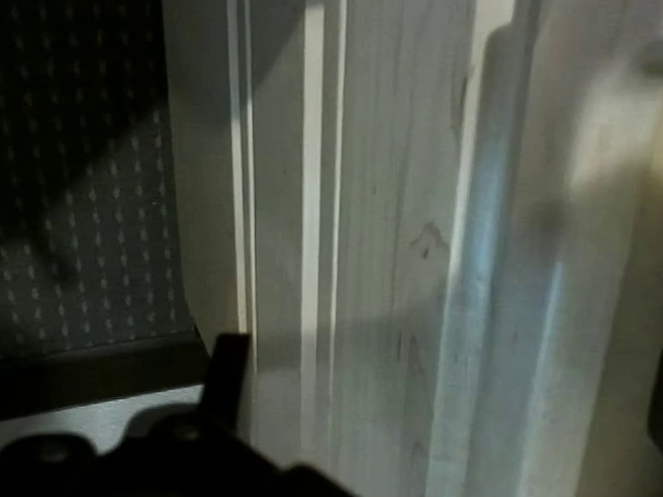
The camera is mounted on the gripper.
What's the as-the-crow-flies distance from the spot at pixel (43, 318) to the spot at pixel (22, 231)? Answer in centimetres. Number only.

11.3

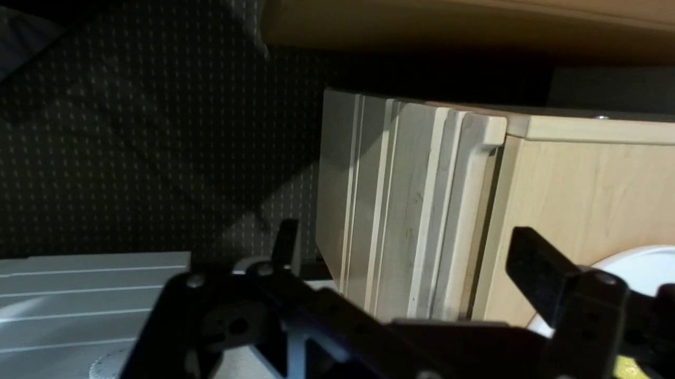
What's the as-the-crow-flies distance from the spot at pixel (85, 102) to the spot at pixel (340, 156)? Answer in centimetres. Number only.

60.3

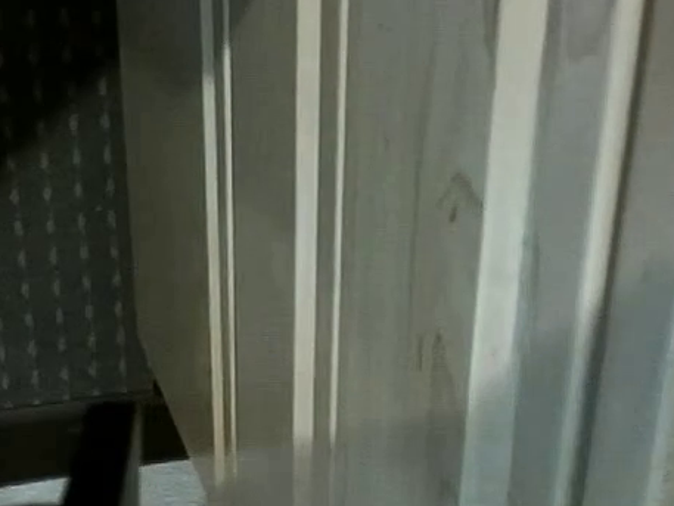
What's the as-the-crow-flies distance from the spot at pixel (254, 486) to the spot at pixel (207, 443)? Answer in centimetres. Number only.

10.8

